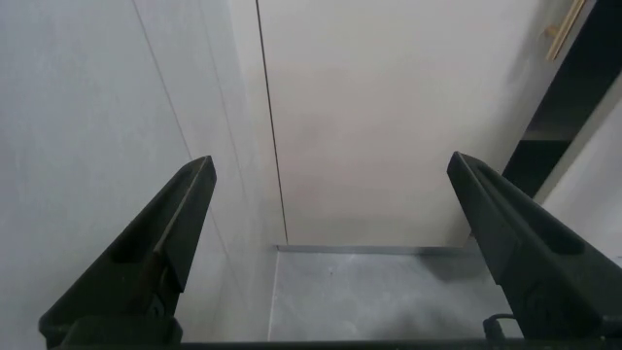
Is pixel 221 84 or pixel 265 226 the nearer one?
pixel 221 84

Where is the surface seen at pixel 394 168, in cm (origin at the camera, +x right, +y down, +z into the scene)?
(13.9, -1.8, 52.8)

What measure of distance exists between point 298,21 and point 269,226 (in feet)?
1.331

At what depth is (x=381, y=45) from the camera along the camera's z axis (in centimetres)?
38.0

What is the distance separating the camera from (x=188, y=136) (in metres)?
0.244

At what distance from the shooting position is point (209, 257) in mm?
305

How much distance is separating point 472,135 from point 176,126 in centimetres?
42.7

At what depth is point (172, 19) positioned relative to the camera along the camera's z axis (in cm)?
21.6

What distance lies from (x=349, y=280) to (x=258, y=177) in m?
0.373

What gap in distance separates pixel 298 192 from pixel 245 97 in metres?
0.203

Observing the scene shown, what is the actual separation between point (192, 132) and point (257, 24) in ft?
0.618

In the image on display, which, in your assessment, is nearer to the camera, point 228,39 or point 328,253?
point 228,39

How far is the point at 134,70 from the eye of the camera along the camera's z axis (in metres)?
0.172

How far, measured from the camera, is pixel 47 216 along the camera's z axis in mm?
124

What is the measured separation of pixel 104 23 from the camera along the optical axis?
14.7 cm

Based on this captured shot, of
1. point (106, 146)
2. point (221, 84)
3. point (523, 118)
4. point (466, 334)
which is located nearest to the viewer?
point (106, 146)

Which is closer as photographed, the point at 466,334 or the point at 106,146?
the point at 106,146

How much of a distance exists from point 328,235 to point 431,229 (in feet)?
0.705

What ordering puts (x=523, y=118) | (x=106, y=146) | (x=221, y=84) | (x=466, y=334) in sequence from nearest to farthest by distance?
(x=106, y=146)
(x=221, y=84)
(x=523, y=118)
(x=466, y=334)

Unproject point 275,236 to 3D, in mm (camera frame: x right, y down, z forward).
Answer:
(-74, 121, 678)

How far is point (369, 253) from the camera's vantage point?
31.06 inches

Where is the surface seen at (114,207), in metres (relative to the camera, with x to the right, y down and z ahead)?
(-0.099, 0.014, 0.160)

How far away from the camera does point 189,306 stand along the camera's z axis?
0.259 metres
